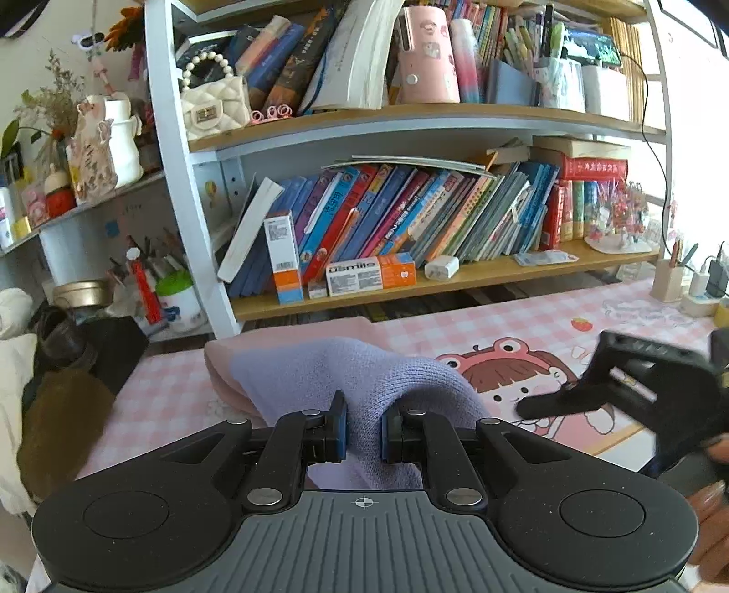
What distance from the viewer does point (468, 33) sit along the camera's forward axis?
38.0cm

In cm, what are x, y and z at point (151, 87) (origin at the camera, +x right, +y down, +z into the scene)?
(-30.7, -32.4, 33.4)

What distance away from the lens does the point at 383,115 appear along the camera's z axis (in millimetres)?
418

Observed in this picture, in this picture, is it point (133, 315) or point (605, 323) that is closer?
point (605, 323)

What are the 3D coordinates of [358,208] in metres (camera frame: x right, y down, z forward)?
(-0.012, -0.176, 0.549)

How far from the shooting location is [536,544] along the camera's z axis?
4.3 cm

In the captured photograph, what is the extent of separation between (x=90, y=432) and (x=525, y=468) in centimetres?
50.3

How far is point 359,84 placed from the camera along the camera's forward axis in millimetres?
370

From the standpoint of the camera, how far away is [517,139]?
1.923ft

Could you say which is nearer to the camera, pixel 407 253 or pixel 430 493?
pixel 430 493

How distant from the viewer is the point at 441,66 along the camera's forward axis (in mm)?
375

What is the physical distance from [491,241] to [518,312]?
15.7 cm

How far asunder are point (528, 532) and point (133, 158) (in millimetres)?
587

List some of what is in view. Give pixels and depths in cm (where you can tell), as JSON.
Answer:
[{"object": "knit garment", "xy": [365, 379]}, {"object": "bookshelf", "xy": [479, 274], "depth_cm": 56.4}, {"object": "desk mat", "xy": [524, 329], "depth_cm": 47.0}]

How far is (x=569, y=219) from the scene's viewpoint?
64.4 centimetres

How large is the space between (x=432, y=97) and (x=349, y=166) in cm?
17.8

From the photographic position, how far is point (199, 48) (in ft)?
1.132

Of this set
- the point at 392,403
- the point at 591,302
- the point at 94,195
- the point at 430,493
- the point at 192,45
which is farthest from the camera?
the point at 591,302
